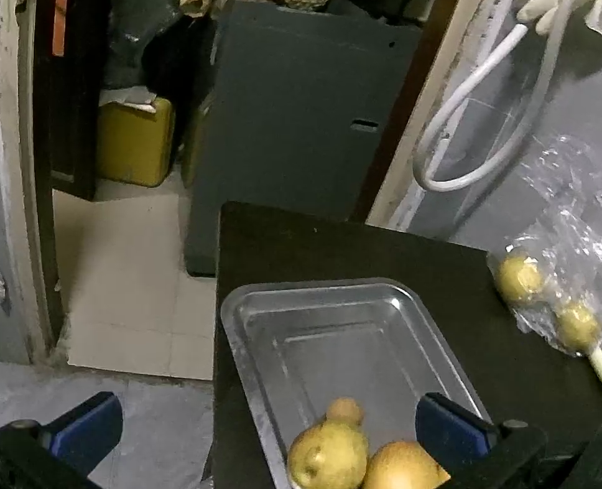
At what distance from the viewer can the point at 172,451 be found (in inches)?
38.79

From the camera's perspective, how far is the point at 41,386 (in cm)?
99.5

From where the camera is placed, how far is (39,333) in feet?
3.192

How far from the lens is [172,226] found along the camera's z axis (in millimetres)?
1601

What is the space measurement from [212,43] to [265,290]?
3.096 feet

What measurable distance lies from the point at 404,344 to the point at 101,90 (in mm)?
1433

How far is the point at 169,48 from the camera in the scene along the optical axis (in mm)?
1409

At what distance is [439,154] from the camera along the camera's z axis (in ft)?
2.642

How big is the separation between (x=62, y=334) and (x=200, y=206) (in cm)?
52.8

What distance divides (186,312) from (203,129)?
53.3 cm

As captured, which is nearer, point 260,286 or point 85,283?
point 260,286

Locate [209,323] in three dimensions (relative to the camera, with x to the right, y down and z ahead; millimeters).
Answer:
(-268, 229, 1326)

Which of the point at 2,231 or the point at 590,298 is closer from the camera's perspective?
the point at 590,298

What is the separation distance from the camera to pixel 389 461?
0.895 feet

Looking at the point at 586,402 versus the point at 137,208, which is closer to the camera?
the point at 586,402

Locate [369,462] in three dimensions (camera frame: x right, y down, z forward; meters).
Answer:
(0.047, 0.143, 0.282)

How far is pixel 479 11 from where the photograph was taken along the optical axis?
64.5 cm

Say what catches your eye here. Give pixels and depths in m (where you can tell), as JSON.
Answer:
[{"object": "dark tabletop", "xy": [452, 277], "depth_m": 0.541}, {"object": "green-yellow pear", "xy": [326, 461], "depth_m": 0.256}, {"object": "metal tray", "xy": [328, 302], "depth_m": 0.434}, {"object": "small brown fruit", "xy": [344, 409]}, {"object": "big yellow fruit", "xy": [397, 479], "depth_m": 0.262}]
